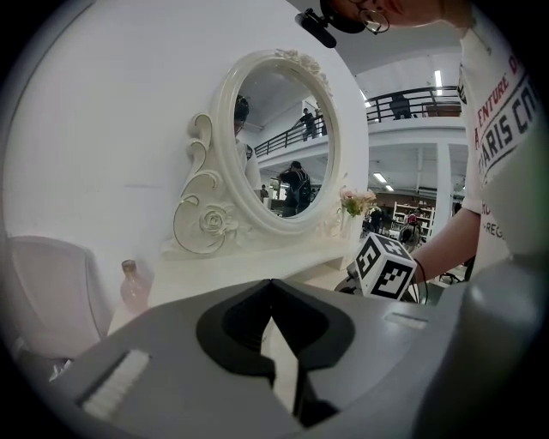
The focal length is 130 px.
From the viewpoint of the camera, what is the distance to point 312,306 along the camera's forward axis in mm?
62

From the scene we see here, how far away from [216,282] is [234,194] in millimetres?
189

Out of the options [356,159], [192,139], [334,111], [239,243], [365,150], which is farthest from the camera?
[365,150]

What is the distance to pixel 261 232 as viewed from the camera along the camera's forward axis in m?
0.358

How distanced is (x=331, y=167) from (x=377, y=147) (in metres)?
3.132

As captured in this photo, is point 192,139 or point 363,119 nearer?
point 192,139

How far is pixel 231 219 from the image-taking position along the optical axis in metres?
0.302

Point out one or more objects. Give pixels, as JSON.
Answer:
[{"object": "oval mirror", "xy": [287, 146]}]

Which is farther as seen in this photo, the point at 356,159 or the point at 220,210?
the point at 356,159

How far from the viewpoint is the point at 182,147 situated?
0.803 feet

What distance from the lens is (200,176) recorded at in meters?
0.241

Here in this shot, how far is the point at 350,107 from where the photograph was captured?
0.569 m

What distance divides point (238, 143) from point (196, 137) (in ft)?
0.320

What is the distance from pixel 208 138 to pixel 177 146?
85mm

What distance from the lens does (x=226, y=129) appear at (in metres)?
0.244

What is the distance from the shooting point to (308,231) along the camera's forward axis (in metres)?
0.470

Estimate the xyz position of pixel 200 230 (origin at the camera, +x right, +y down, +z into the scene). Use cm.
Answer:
(-15.5, 2.8, 25.9)

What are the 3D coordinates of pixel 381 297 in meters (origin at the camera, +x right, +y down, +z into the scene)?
(0.148, 0.109, 0.129)
